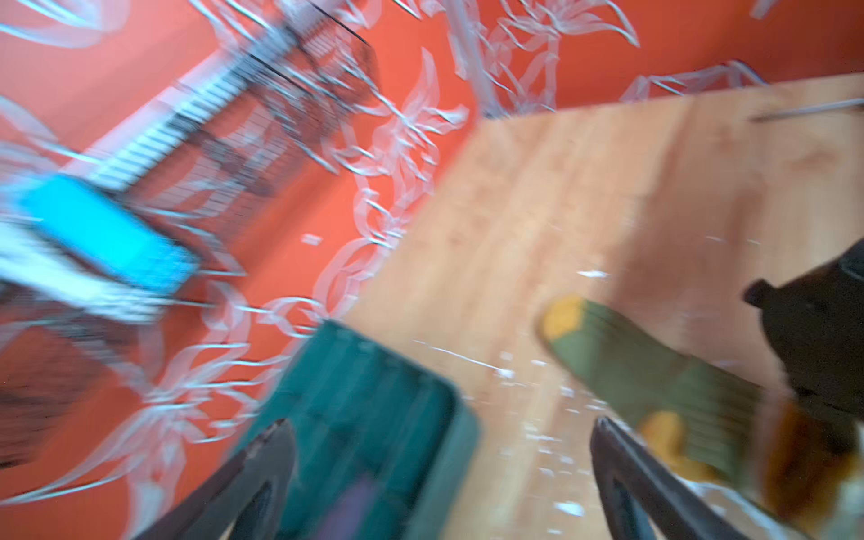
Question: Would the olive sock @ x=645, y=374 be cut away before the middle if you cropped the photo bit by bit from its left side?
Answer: No

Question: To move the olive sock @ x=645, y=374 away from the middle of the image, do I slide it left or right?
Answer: Right

